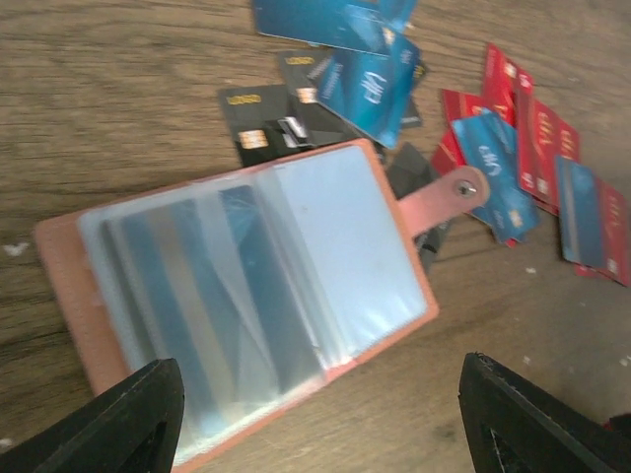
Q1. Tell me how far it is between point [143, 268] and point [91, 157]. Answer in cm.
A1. 5.2 cm

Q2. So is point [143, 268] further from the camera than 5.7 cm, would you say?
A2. yes

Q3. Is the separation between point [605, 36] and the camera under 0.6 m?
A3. yes

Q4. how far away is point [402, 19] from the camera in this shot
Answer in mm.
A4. 250 mm

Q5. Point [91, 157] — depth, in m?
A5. 0.150 m

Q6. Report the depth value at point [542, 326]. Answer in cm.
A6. 25.9 cm

